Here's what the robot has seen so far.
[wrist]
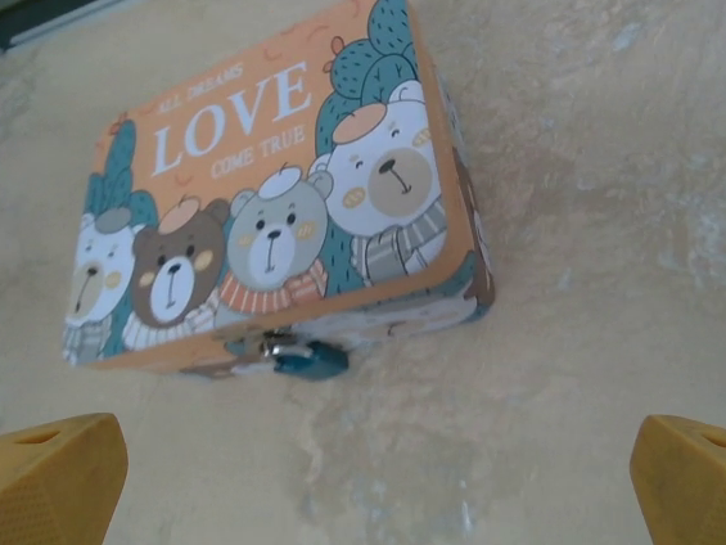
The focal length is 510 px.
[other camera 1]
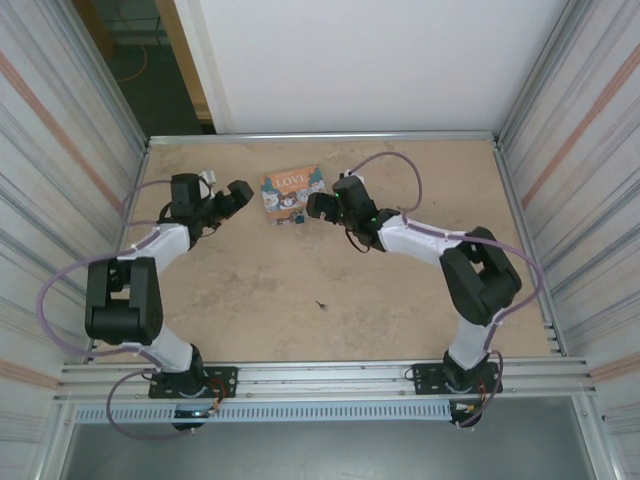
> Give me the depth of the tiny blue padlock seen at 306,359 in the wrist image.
Approximately 8.4 inches.
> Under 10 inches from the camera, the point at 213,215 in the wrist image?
Yes.
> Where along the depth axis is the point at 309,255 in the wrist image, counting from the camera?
Approximately 6.8 inches.
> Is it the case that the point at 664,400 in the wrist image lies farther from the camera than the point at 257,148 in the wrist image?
No.
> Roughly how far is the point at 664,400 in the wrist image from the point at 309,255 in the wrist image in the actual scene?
Approximately 5.2 inches.
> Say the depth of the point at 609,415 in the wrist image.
Approximately 7.1 inches.
